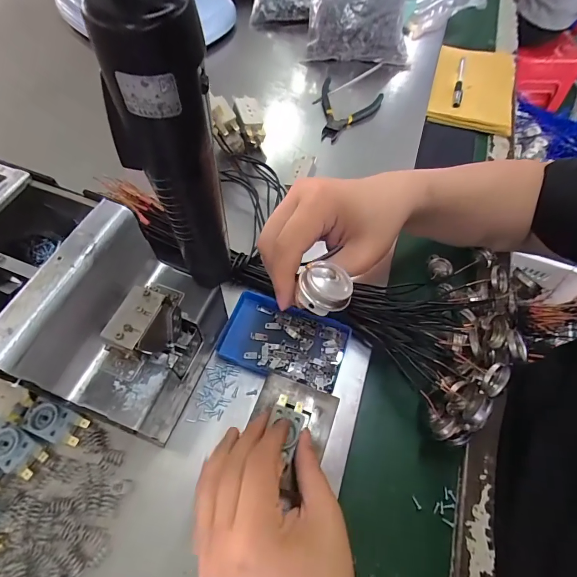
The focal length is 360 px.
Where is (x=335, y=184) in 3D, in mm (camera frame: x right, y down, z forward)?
(32, -71, 244)

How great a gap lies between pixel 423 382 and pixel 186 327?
0.211 meters

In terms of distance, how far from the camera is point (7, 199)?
0.802 feet

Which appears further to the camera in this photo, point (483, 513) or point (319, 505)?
point (483, 513)

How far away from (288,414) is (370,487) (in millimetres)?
111

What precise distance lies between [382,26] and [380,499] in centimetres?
64.3

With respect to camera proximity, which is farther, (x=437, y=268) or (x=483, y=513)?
(x=437, y=268)

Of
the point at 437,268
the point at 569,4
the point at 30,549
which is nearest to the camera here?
the point at 30,549

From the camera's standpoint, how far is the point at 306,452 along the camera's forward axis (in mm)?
263

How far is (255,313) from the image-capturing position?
36.3 cm

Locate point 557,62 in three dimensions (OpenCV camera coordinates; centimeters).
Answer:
(95.0, -79.9, 127.3)

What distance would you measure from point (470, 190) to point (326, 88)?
31.2 centimetres

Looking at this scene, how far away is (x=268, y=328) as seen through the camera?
35.5cm

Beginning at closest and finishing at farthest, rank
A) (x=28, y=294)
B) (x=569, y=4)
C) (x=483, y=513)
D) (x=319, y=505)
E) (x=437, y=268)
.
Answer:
(x=28, y=294)
(x=319, y=505)
(x=483, y=513)
(x=437, y=268)
(x=569, y=4)

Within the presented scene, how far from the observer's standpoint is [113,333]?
0.240 metres

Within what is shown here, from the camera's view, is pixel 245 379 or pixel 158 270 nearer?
pixel 158 270

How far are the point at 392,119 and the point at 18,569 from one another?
26.10 inches

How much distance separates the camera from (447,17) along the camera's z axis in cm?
68.6

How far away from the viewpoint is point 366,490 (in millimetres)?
313

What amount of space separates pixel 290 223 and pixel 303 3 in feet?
2.018

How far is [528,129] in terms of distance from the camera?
107.5 centimetres

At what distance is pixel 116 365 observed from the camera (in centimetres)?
25.4

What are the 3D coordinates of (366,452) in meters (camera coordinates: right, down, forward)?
(0.071, 0.150, 0.328)
